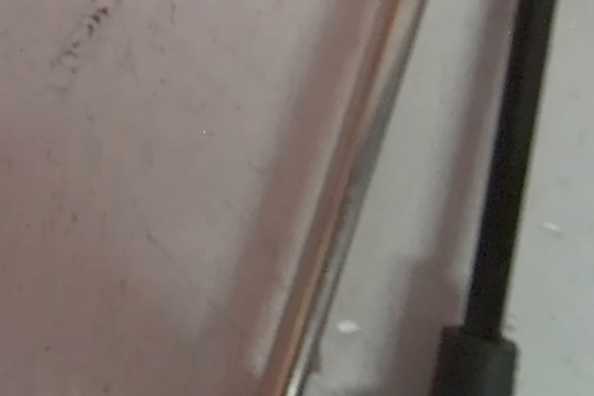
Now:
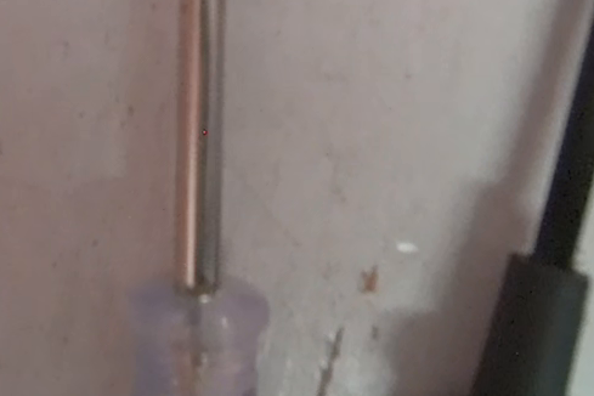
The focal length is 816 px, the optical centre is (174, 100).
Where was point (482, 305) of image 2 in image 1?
[424, 376]
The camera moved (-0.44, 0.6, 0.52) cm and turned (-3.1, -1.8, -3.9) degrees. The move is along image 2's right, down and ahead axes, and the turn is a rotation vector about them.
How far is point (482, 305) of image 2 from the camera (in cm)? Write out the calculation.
Same point in image 1: (424, 376)
Lens distortion: small, but non-square pixels can throw off triangulation
Depth ≈ 9.8 cm
